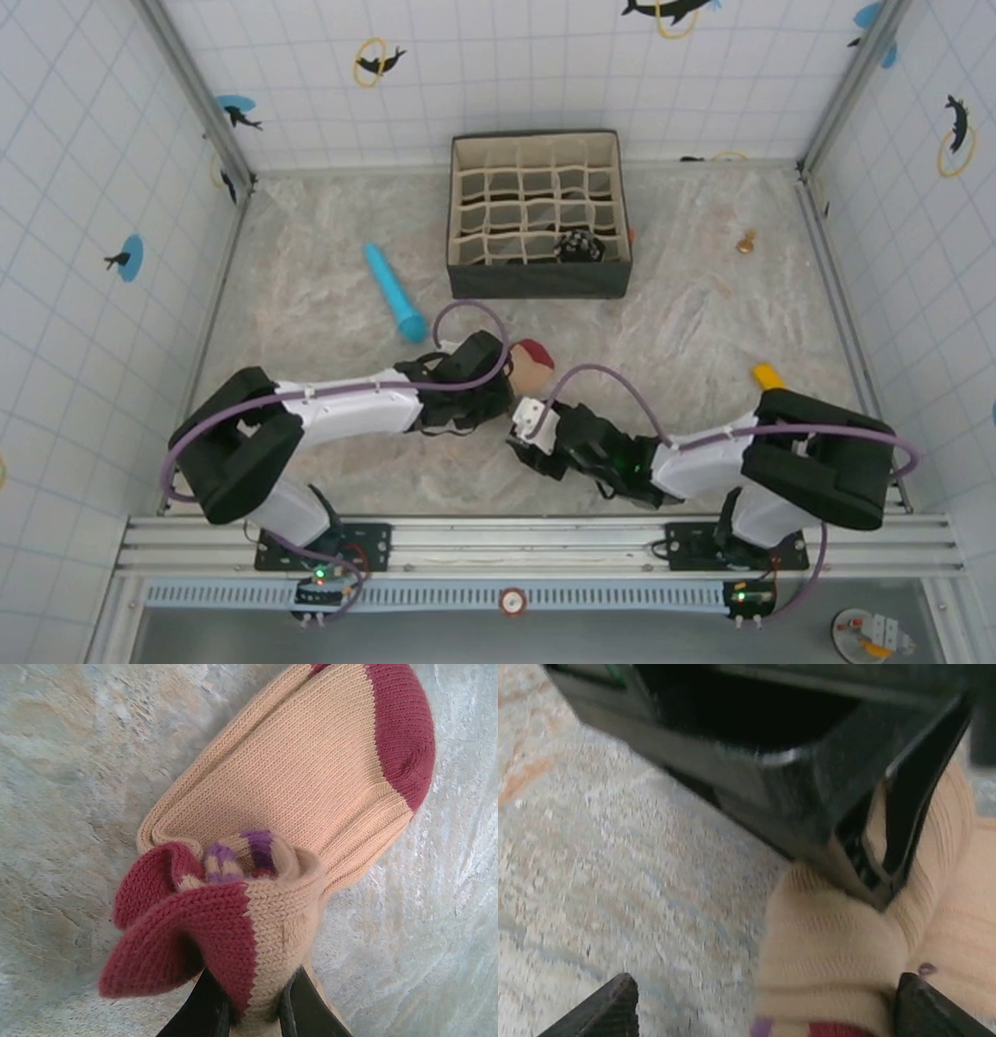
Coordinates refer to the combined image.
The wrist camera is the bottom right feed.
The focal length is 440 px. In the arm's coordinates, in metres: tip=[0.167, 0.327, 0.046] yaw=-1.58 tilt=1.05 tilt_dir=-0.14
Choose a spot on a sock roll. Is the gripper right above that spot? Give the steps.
Sock roll: pixel (825, 1017)
Where the gripper would land: (766, 998)
Offset right in the image ≈ 0.014 m
Offset up in the image ≈ -0.003 m
Image right, in the arm's axes = (cos(yaw), sin(yaw)) = (cos(-1.58), sin(-1.58)) = (-0.009, -1.000)
Image up, in the arm's axes = (-sin(yaw), cos(yaw)) = (1.000, -0.009)
Move = offset right × image right + offset up × image up = 0.014 × (-0.009, -1.000) + (-0.003) × (1.000, -0.009) = (-0.003, -0.014) m
Target = tip + move = (0.167, 0.327) + (-0.003, -0.014) = (0.164, 0.313) m
Length of the move = √((-0.003)² + (-0.014)²) = 0.014 m
Lined up (within 0.02 m)? 0.014 < 0.02, so yes
